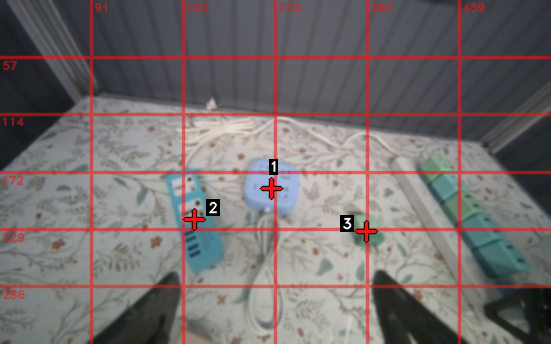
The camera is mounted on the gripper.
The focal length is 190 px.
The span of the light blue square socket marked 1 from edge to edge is 9.9 centimeters.
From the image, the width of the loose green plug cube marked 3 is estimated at 4.8 centimeters.
